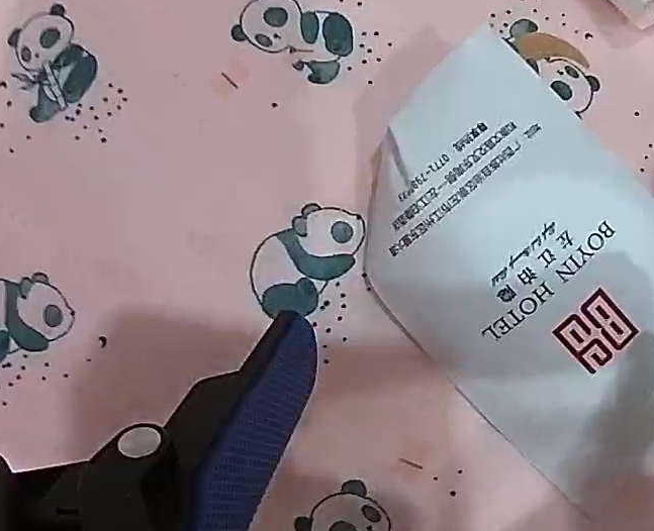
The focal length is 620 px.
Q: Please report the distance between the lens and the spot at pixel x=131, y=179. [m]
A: The depth is 0.158 m.
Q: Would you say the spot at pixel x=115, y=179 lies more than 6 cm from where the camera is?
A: Yes
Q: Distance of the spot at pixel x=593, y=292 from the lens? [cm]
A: Depth: 13.0 cm.
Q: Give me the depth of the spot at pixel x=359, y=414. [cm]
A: Maybe 14.8 cm.
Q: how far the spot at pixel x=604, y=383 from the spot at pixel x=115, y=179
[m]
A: 0.131 m
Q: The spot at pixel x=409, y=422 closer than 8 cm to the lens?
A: No
